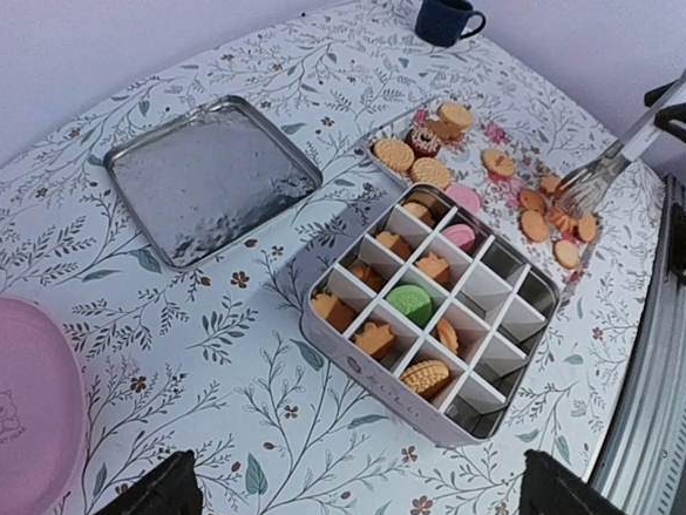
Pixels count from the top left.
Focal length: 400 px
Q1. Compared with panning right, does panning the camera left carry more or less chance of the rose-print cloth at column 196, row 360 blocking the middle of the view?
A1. more

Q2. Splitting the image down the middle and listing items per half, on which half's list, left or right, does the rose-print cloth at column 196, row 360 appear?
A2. left

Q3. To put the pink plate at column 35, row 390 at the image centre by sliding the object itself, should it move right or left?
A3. right

